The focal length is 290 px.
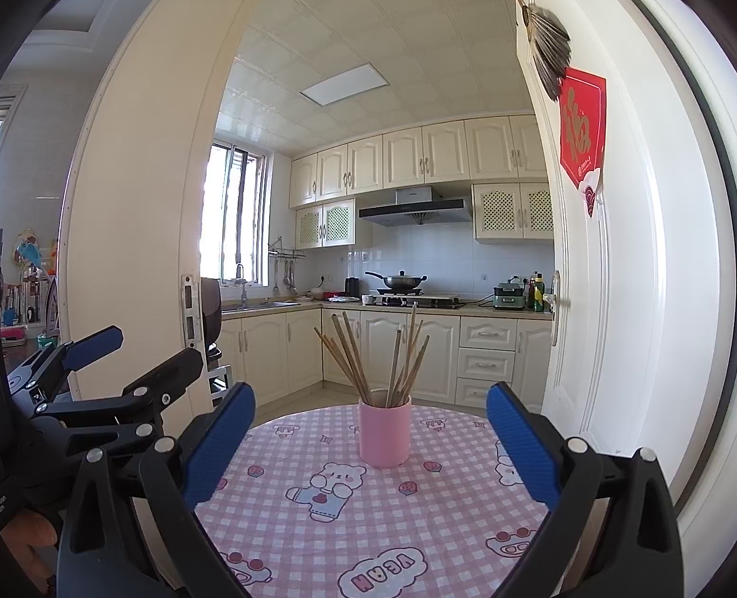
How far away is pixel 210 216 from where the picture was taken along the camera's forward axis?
2.18 meters

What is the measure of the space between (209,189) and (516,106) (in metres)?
2.59

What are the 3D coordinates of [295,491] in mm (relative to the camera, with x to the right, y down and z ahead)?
(-101, 264, 326)

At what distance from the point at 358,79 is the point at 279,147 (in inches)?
52.82

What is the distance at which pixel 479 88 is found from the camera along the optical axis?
4.919 feet

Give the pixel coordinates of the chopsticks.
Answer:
(395, 364)

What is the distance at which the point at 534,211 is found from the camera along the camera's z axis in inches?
72.09

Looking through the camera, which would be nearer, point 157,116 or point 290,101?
point 157,116

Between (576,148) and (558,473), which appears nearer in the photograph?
(558,473)

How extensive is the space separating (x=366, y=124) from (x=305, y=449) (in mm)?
2461

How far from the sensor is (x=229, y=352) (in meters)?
1.68

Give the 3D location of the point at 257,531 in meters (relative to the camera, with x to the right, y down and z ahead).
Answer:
(-0.130, 0.270, 0.239)

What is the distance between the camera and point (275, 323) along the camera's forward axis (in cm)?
203.9

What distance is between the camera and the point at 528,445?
7.7 centimetres

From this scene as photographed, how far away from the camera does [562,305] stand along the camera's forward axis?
0.76 m

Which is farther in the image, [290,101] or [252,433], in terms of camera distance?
[290,101]

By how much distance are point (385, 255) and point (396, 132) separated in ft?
3.81

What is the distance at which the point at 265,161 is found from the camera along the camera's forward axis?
8.597ft
